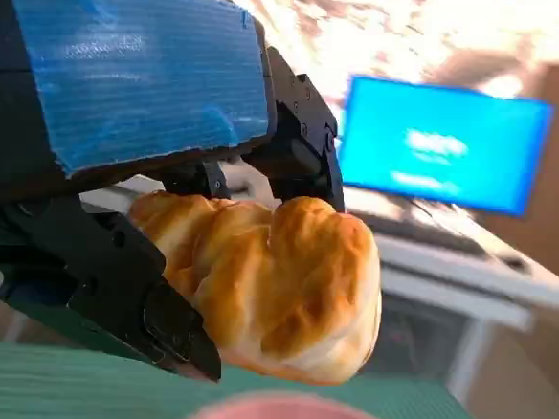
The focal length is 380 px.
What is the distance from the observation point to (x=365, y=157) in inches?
44.31

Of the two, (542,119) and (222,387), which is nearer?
(222,387)

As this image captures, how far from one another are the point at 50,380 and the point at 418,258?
0.867 metres

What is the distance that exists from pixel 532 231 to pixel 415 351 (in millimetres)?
2248

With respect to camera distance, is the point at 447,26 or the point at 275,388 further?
the point at 447,26

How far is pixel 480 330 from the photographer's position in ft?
4.052

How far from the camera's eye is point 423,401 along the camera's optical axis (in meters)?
0.461

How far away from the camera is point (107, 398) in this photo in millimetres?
344

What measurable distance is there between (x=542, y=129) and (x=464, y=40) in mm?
2422

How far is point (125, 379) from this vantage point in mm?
374

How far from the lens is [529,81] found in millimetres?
3028

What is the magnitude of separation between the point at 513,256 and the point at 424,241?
29.9 centimetres

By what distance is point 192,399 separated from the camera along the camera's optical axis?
0.371 m

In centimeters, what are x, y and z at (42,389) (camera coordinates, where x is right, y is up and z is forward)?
(-21.5, -16.4, 33.4)

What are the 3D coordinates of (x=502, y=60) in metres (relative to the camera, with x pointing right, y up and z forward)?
(1.797, 1.203, 3.040)

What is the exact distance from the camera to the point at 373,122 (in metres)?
1.110

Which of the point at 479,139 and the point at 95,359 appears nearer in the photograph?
the point at 95,359
